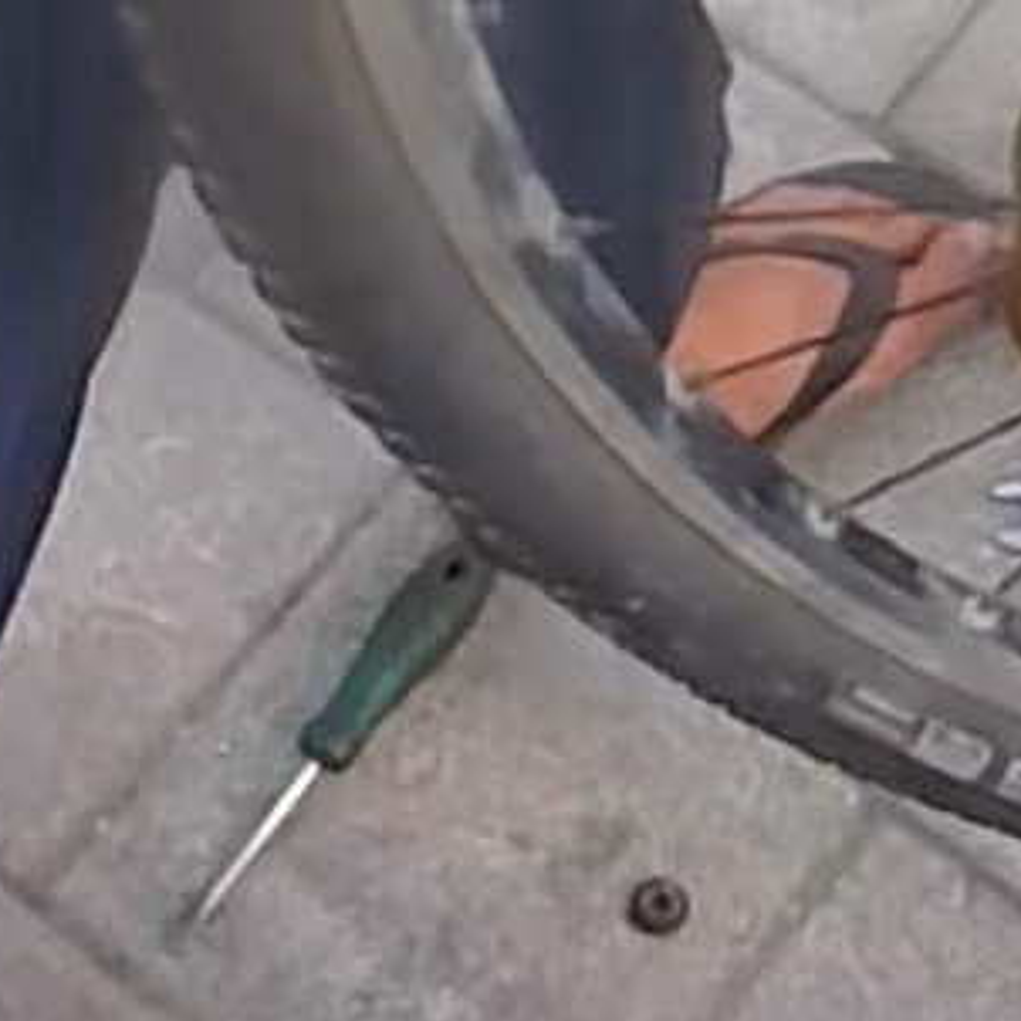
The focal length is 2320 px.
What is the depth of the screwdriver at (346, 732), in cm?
89.6
